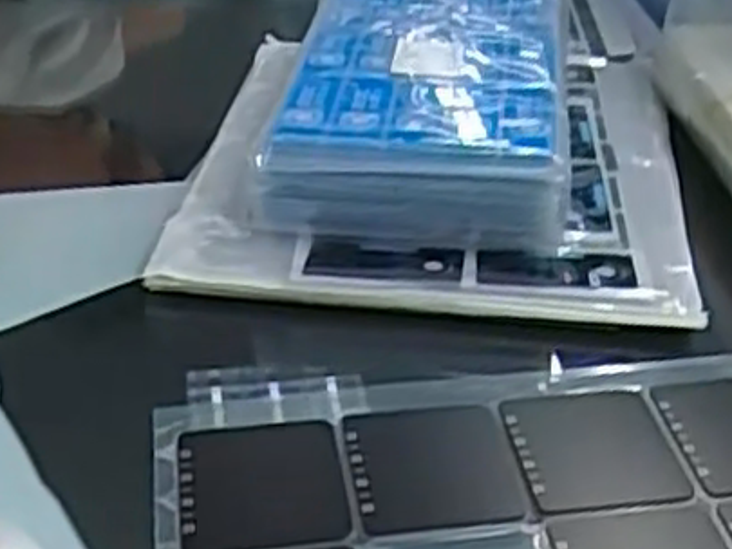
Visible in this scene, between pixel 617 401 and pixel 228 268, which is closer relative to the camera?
pixel 617 401

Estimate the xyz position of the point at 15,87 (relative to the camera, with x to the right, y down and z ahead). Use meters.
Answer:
(-0.231, -0.123, 0.813)

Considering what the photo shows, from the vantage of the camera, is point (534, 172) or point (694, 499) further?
point (534, 172)

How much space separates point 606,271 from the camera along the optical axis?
45.4 cm

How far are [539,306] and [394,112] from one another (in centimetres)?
9.9

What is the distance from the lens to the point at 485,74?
515 mm

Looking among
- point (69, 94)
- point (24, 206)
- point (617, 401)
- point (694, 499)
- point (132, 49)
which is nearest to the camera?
point (694, 499)

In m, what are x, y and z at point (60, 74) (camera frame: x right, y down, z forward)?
(-0.196, -0.128, 0.791)

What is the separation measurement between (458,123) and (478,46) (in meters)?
0.087

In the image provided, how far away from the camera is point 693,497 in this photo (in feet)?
1.190

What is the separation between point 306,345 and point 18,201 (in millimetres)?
163

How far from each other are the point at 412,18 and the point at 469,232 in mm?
146

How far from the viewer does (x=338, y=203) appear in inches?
18.20

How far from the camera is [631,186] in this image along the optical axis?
51.6cm

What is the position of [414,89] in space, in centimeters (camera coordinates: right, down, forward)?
(2.0, -7.5, 49.5)

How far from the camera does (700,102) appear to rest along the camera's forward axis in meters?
0.541

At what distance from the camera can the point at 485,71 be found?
20.39 inches

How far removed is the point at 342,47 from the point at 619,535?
26.1cm

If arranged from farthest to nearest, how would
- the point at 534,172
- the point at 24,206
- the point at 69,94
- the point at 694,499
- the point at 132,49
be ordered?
the point at 132,49
the point at 69,94
the point at 24,206
the point at 534,172
the point at 694,499

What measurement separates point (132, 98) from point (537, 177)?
0.638 meters

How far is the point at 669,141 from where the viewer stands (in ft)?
1.840

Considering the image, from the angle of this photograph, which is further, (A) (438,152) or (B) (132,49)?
(B) (132,49)

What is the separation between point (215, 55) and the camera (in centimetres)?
91.1
